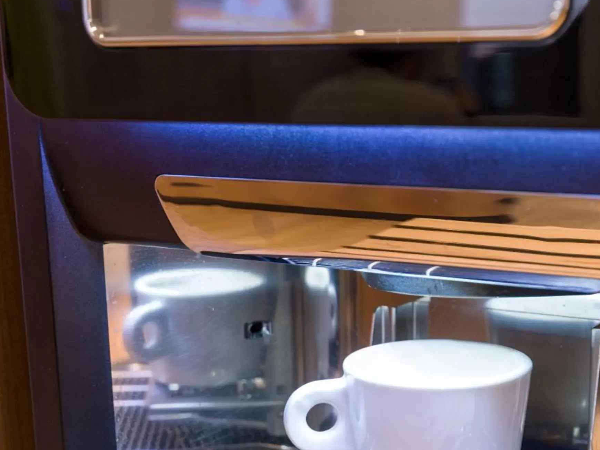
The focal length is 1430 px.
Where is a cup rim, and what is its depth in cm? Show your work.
Position in the image: (441, 388)
Opposite edges: (341, 367), (532, 367)
Size in pixels = 532 − 341 = 191 px
True size ≈ 9.3 cm
Depth = focal length × true size / size in pixels = 1430 × 9.3 / 191 = 69.6 cm
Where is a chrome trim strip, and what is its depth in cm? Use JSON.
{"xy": [403, 229], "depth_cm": 63.3}
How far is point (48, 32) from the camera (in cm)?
66.9
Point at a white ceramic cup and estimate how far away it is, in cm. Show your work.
Position in the image: (423, 422)
Opposite edges: (285, 416), (522, 424)
Size in pixels = √((522 − 285)² + (424 − 416)²) = 237 px
True size ≈ 11.6 cm
Depth = focal length × true size / size in pixels = 1430 × 11.6 / 237 = 70.0 cm
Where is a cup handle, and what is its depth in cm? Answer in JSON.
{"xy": [302, 409], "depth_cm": 72.8}
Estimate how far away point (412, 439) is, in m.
0.690
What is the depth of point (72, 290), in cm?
73.5
